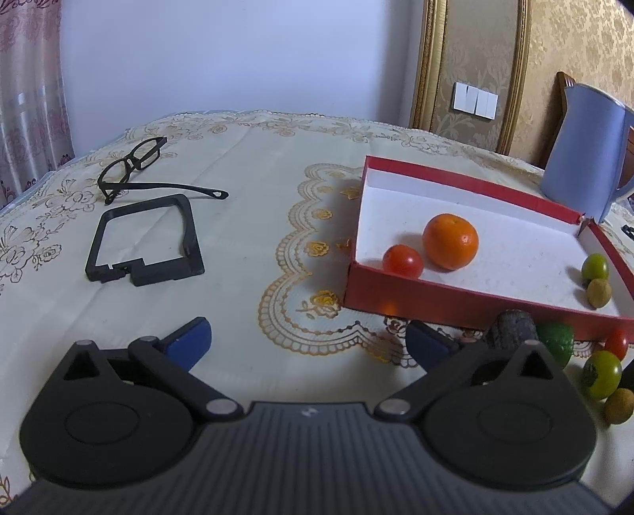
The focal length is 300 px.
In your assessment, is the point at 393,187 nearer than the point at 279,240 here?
No

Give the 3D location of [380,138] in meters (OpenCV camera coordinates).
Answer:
(0.122, -0.191, 0.469)

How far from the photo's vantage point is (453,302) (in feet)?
0.488

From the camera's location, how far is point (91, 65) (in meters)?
0.656

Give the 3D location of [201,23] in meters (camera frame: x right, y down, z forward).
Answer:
(-0.326, -0.688, 0.654)

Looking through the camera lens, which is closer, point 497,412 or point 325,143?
point 497,412

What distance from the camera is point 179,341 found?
0.105m

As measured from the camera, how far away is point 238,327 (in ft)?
0.517

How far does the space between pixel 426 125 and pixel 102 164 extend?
2.734 feet

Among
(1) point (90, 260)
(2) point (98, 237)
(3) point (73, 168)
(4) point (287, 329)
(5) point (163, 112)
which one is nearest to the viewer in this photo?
(4) point (287, 329)

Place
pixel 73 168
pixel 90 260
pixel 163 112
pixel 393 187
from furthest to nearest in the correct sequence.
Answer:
pixel 163 112 > pixel 73 168 > pixel 393 187 > pixel 90 260

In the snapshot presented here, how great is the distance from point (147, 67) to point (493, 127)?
115.6cm

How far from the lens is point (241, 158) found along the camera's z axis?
1.204 ft

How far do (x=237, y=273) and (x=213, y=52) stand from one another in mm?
844

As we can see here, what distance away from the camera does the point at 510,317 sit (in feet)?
0.434

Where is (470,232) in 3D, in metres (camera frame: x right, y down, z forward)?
(0.118, -0.013, 0.192)

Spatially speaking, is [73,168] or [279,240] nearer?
[279,240]

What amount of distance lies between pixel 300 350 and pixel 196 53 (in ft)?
3.047

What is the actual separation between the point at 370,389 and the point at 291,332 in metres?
0.053

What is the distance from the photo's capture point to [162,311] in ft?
0.524

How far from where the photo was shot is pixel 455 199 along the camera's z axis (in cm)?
29.4

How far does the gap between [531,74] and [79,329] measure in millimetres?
1299

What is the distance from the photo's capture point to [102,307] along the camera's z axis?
0.508ft
